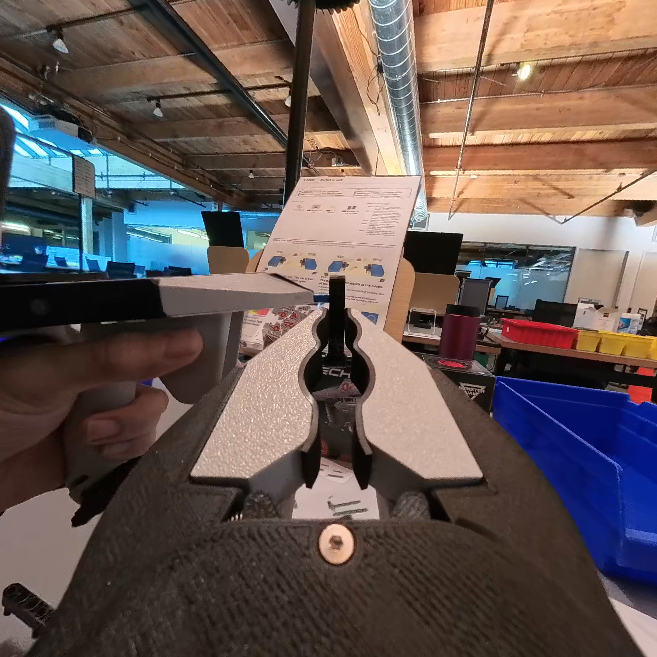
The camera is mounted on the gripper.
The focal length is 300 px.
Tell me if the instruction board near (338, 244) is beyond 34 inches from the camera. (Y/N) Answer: N
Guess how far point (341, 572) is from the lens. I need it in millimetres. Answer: Approximately 45 millimetres.
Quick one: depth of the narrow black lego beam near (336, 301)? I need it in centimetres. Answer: It's 14.0 centimetres away.
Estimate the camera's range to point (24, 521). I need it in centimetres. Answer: Around 25.2 centimetres.
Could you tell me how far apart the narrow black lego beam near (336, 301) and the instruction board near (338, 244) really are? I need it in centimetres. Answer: The distance is about 47.4 centimetres.
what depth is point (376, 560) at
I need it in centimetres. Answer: The camera is 4.6 centimetres from point (376, 560).
